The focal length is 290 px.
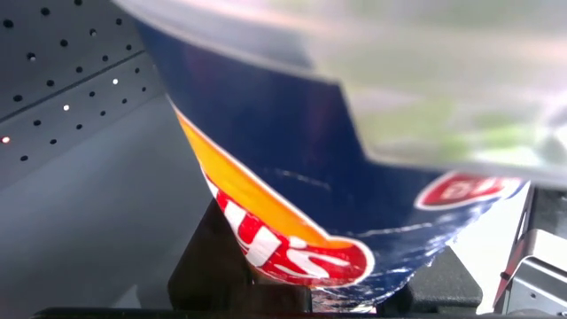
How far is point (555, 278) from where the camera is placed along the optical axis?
37.5 centimetres

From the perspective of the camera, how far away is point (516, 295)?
1.259 ft

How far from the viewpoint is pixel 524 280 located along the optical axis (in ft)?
1.272

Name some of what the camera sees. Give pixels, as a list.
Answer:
- grey shelf (89, 204)
- tilted blue can (292, 177)
